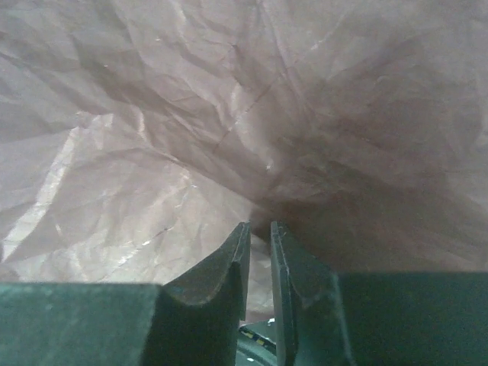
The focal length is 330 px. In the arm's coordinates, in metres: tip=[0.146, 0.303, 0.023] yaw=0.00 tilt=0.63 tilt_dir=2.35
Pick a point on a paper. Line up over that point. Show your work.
Paper: at (372, 121)
Where the gripper would land: (253, 218)
Gap right in the picture ≈ 0.048 m
Gap up in the picture ≈ 0.052 m
Picture right, in the arm's axes = (cos(yaw), sin(yaw)) = (cos(0.00), sin(0.00)) = (1.000, 0.000)
Picture up, in the arm's axes = (-sin(yaw), cos(yaw)) = (0.000, 1.000)
Move = gap right · picture right + gap up · picture up = 0.048 · (1.000, 0.000) + 0.052 · (0.000, 1.000) = (0.048, 0.052) m
New position = tip + move = (0.146, 0.303) + (0.048, 0.052) = (0.194, 0.355) m
Length of the move = √(0.048² + 0.052²) = 0.071 m
Lined up before the move (within 0.02 m)? 0.071 ≥ 0.02, so no
